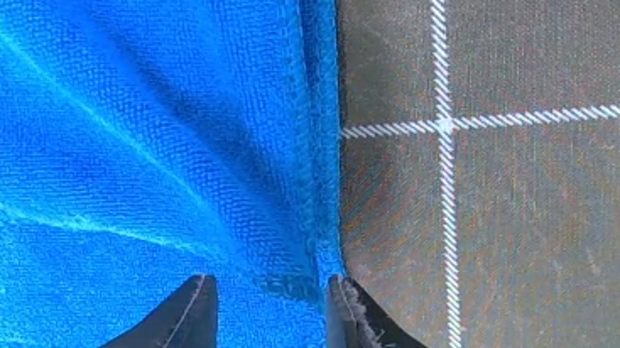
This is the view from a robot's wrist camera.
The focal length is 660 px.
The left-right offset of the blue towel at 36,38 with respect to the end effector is 0.057 m to the left.
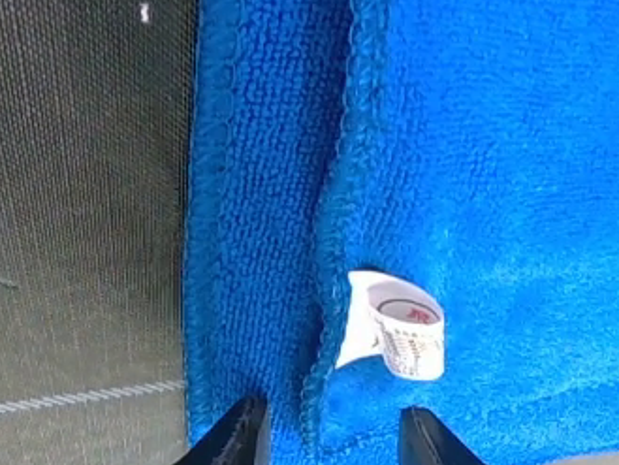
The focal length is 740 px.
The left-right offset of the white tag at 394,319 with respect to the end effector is 0.011 m to the right.
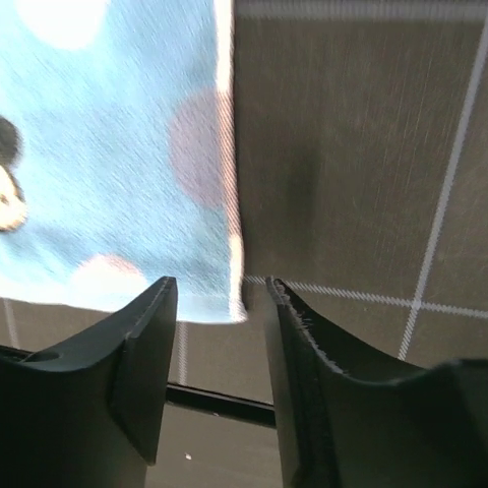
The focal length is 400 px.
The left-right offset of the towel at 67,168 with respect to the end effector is 0.071 m to the left.
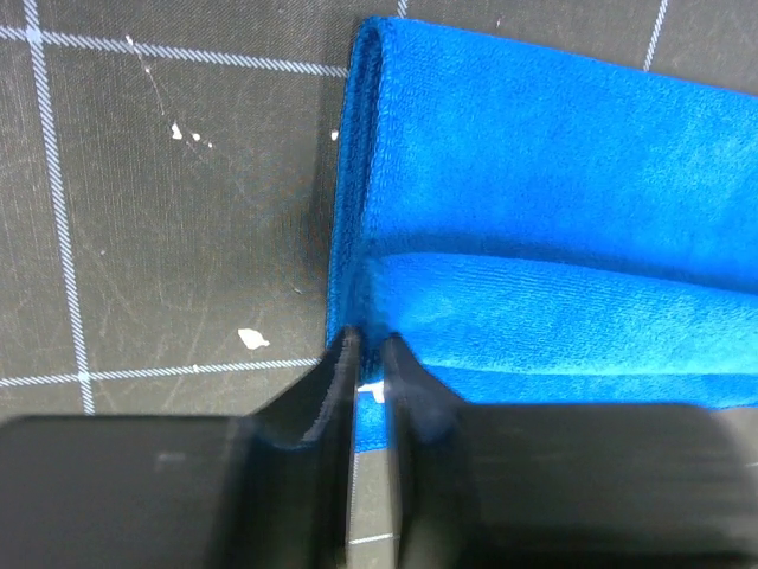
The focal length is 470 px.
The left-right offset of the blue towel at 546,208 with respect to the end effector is 0.068 m to the right.
